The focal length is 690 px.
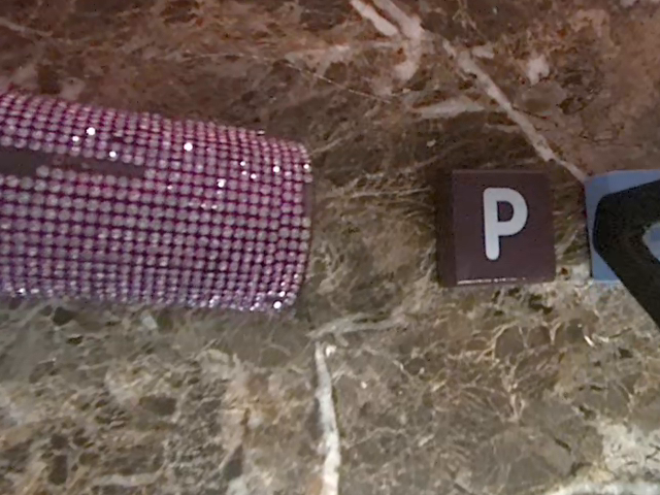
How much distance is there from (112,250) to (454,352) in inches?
3.63

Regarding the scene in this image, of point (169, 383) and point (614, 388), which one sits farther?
point (614, 388)

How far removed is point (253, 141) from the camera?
0.516ft

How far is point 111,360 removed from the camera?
17.7 cm

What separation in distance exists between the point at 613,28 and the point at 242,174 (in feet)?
0.430

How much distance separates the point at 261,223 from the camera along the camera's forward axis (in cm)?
14.8

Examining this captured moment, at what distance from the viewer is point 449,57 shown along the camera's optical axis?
194mm

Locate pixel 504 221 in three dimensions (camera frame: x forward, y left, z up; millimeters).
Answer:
(180, -47, 7)

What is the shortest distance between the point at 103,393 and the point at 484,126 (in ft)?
0.376

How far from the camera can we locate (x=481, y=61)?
196mm

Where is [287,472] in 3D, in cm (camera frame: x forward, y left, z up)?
(18.3, 0.8, -5.1)

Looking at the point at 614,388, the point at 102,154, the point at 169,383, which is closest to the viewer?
the point at 102,154

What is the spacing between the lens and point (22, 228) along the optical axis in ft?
0.461

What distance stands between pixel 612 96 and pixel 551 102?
2.3 cm

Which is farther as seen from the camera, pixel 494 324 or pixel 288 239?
pixel 494 324

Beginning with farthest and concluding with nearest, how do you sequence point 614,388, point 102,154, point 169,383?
point 614,388 > point 169,383 > point 102,154

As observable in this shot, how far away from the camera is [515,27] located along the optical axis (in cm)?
19.8

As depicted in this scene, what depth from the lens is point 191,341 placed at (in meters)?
0.181

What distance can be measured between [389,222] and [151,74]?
6.9 centimetres

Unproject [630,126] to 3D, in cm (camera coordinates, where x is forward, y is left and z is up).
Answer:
(20.4, -9.6, 3.6)

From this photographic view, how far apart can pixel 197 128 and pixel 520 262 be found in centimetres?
8.7

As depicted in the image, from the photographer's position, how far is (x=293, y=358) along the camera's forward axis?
18.4 cm

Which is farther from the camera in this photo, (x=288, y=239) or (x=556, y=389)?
(x=556, y=389)
